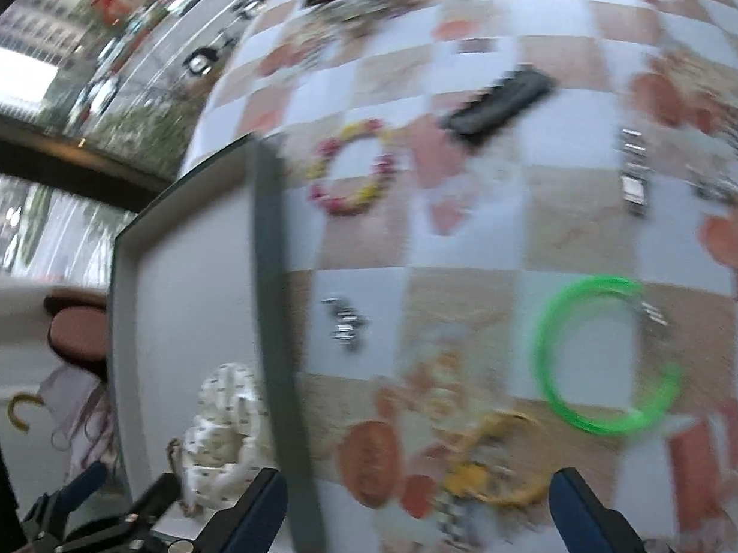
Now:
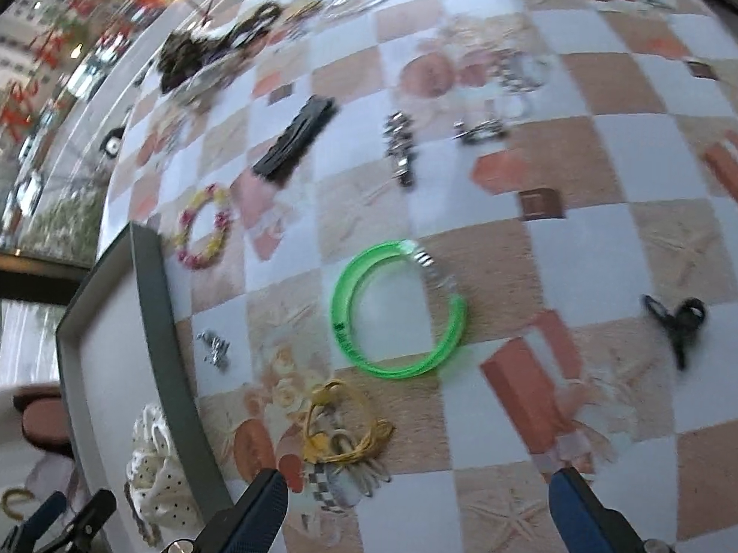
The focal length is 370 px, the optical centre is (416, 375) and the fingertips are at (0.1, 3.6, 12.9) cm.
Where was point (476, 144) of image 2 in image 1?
[705, 199]
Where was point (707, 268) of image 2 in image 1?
out of view
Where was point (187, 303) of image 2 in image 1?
[310, 253]
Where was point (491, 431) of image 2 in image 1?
[654, 503]
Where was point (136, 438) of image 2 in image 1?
[207, 401]
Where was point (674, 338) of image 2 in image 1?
out of view
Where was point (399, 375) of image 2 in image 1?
[593, 428]
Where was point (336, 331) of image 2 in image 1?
[535, 355]
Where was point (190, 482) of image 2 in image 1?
[283, 480]
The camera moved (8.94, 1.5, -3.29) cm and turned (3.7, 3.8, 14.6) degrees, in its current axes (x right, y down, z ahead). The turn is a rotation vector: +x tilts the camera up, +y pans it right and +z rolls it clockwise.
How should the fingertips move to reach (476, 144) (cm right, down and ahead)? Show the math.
Match in image 1: (705, 199)
Lens distortion: too large to triangulate
Depth ≈ 19.5 cm
Right of the camera ≈ 3.7 cm
Down from the camera ≈ -14.4 cm
Offset = (right, down, depth) - fingertips = (3.7, -14.4, 19.5) - (0.1, 3.6, 12.9) = (3.6, -18.0, 6.6) cm
Would closing now pinch that exact spot? no
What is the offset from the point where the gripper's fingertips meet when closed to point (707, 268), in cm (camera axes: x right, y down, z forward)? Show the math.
Match in image 1: out of view, so can't triangulate
Depth ≈ 15.7 cm
Right of the camera ≈ 16.8 cm
Down from the camera ≈ -6.2 cm
Offset = (right, down, depth) - fingertips = (16.8, -6.2, 15.7) - (0.1, 3.6, 12.9) = (16.7, -9.8, 2.8) cm
Would closing now pinch that exact spot? no
